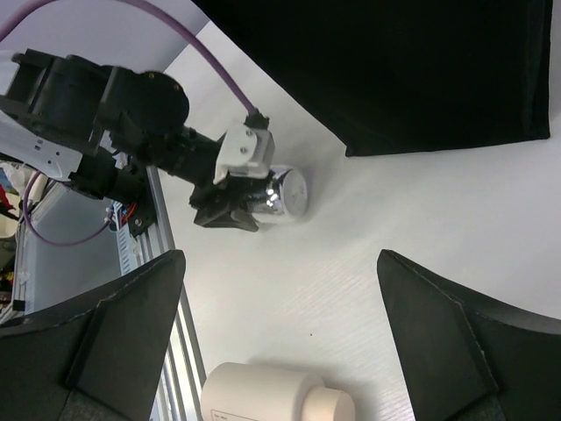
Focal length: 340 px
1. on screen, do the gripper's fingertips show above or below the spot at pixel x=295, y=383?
above
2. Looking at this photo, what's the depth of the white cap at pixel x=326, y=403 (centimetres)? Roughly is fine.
31 cm
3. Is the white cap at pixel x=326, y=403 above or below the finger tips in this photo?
below
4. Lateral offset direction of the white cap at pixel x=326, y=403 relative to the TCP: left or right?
right
